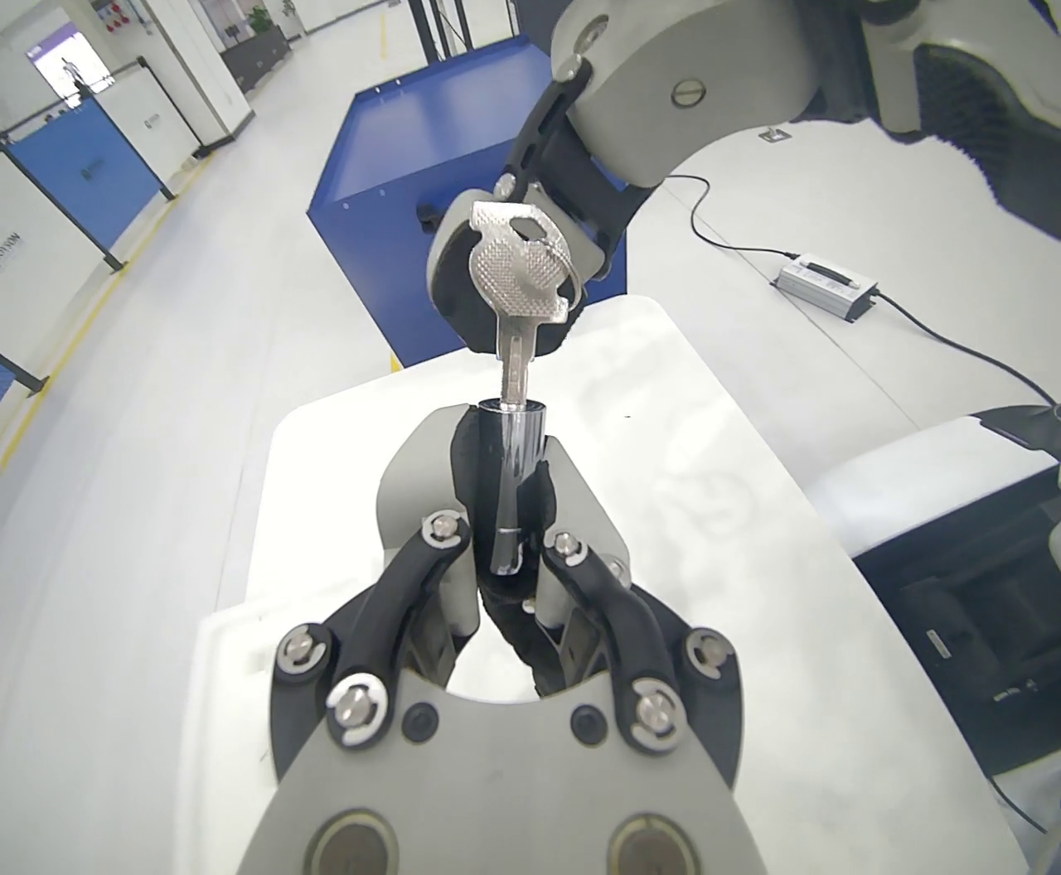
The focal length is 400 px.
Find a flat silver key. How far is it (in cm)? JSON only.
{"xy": [519, 264], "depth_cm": 10.1}
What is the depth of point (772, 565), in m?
0.339
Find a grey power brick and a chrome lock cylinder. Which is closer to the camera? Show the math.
Grey power brick: at (826, 286), depth ≈ 119.5 cm
Chrome lock cylinder: at (515, 487), depth ≈ 11.6 cm
Comparison: 11.6 < 119.5
Answer: chrome lock cylinder
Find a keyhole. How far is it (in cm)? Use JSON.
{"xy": [515, 404], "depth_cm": 11.4}
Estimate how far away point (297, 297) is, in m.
2.065
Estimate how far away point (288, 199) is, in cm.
295.0
